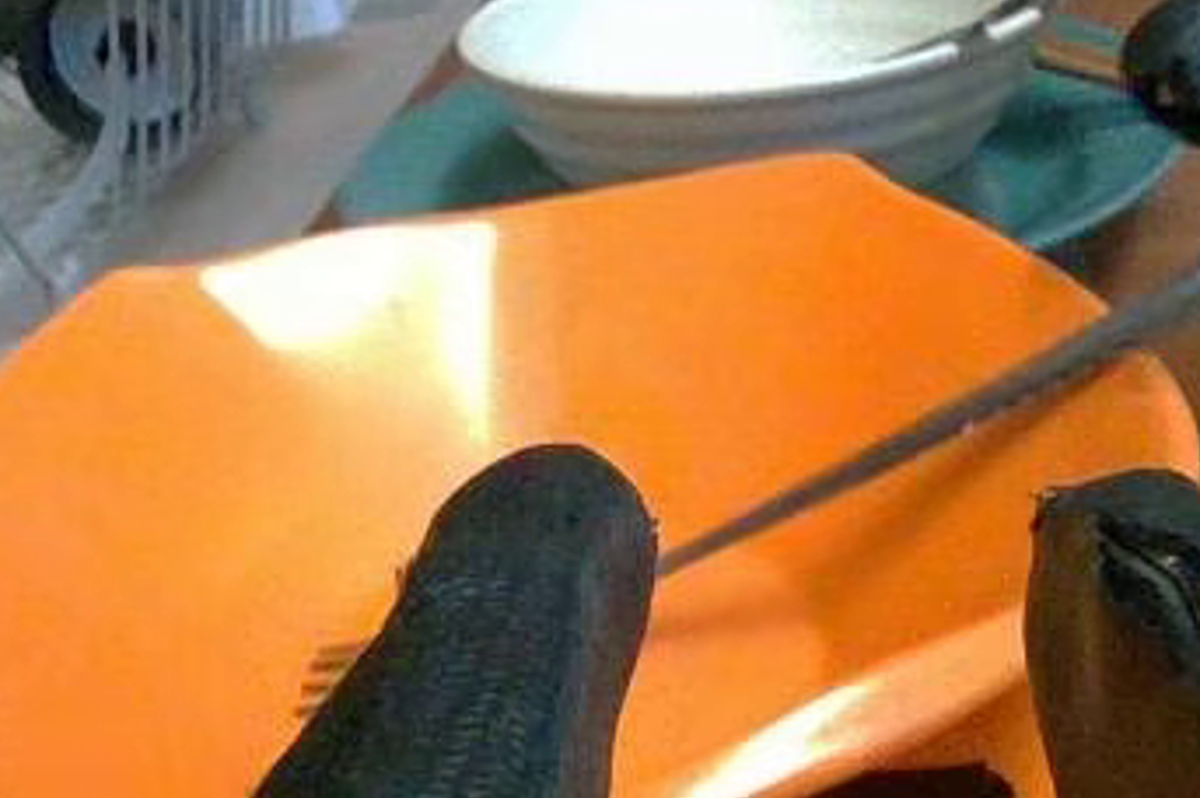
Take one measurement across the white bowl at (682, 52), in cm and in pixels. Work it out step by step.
Physical size ≈ 14.5 cm
Edge pixels: (460, 52), (1030, 52)
Size in the image = 1030 - 460 = 570 px
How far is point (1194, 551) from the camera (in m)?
0.082
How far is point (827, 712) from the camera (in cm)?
14.1
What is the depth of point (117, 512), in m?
0.235
